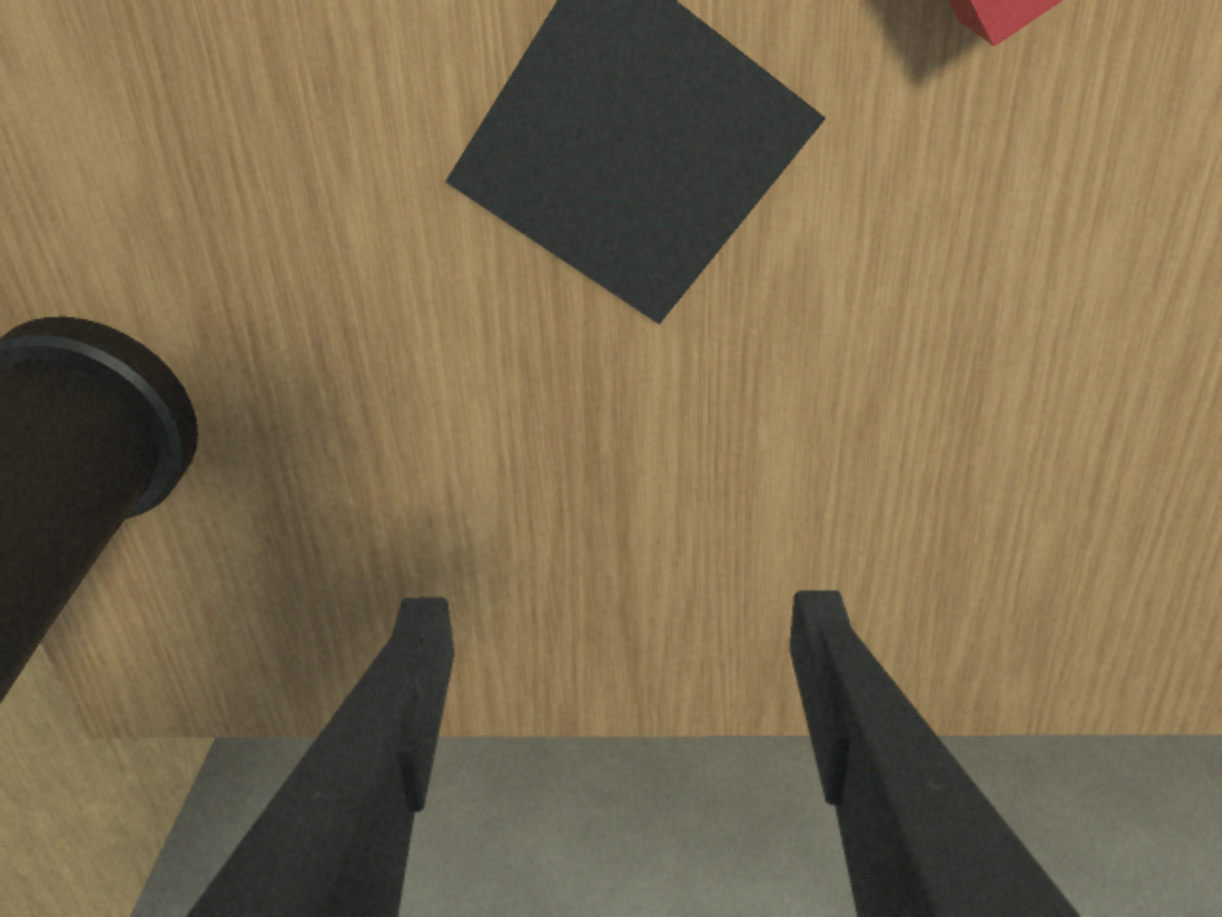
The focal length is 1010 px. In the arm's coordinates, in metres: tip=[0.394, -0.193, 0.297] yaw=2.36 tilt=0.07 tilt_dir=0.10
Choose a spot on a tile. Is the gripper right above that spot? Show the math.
Tile: pixel (632, 146)
Where the gripper would land: (643, 125)
Error right in the image ≈ -0.004 m
Error up in the image ≈ -0.007 m
Image right, in the arm's axes = (cos(yaw), sin(yaw)) = (cos(2.36), sin(2.36)) = (-0.710, 0.704)
Image up, in the arm's axes = (-sin(yaw), cos(yaw)) = (-0.704, -0.710)
Move = error right × image right + error up × image up = -0.004 × (-0.710, 0.704) + (-0.007) × (-0.704, -0.710) = (0.008, 0.002) m
New position = tip + move = (0.394, -0.193) + (0.008, 0.002) = (0.402, -0.191) m
Distance to move = √(0.008² + 0.002²) = 0.008 m
Lined up (within 0.02 m)? 0.008 < 0.02, so yes
